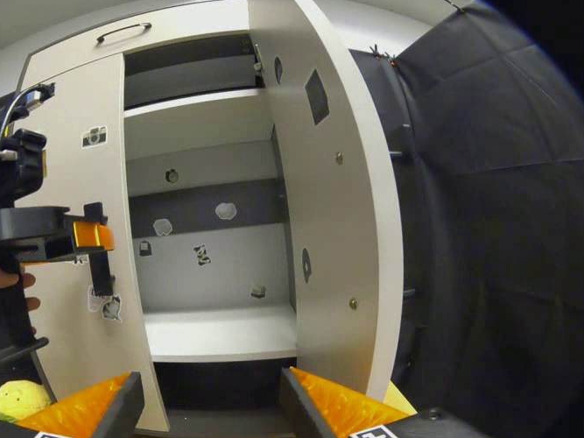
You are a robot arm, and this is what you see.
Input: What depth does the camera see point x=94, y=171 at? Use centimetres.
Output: 33.4 centimetres.
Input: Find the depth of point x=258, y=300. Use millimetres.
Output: 652 millimetres.
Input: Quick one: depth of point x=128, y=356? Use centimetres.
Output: 33.6 centimetres.
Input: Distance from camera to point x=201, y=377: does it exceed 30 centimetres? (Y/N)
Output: Y.
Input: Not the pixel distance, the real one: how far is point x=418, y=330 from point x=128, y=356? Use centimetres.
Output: 102.3 centimetres.
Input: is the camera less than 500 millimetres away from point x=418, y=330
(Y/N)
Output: N.
